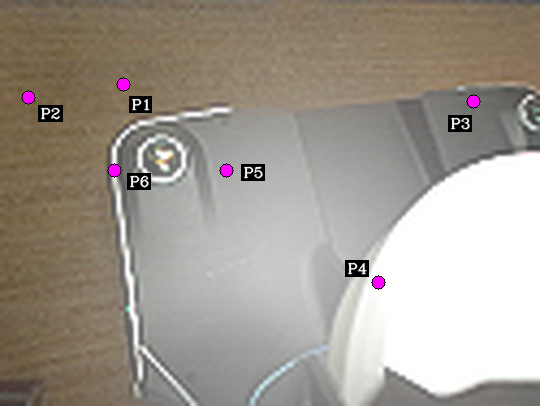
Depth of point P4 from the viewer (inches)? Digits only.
5.1
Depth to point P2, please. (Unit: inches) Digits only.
22.4
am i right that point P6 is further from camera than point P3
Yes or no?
no
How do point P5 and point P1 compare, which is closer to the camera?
point P5
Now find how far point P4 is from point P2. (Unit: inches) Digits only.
24.1
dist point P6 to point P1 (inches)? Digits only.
7.2
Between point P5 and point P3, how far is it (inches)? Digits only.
15.1
